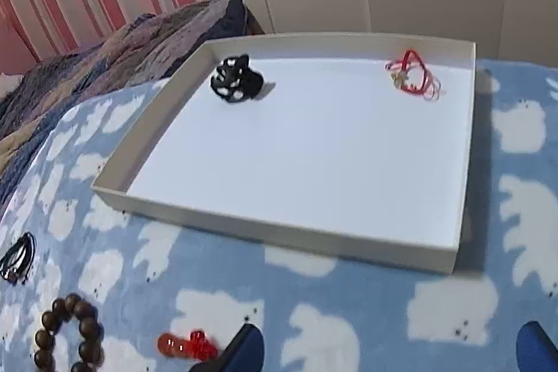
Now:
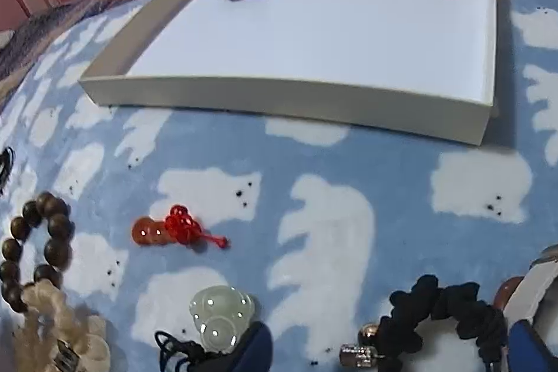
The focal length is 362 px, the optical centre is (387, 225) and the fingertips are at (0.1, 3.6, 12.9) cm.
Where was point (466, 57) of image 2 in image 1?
[441, 184]
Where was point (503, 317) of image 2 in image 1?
out of view
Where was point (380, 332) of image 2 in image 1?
out of view
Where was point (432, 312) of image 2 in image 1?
out of view
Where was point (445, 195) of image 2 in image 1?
[419, 323]
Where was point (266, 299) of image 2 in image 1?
out of view
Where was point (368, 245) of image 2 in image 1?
[354, 370]
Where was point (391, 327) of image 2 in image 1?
out of view
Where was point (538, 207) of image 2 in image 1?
[501, 329]
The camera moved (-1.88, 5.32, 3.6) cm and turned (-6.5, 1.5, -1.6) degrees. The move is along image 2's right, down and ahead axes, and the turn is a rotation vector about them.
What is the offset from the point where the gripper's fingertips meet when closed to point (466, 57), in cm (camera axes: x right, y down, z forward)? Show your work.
Same point in image 1: (441, 184)
Lens distortion: too large to triangulate
Depth ~ 24.3 cm
Right of the camera ~ 5.8 cm
Down from the camera ~ -12.4 cm
Offset = (right, down, depth) - fingertips = (5.8, -12.4, 24.3) - (0.1, 3.6, 12.9) = (5.7, -16.0, 11.4) cm
Is that point where the fingertips would close? no
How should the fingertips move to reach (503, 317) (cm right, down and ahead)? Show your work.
Same point in image 1: out of view, so can't triangulate
Depth ~ 14.2 cm
Right of the camera ~ 4.8 cm
Down from the camera ~ 3.8 cm
Offset = (right, down, depth) - fingertips = (4.8, 3.8, 14.2) - (0.1, 3.6, 12.9) = (4.7, 0.2, 1.3) cm
Is that point where the fingertips would close? maybe
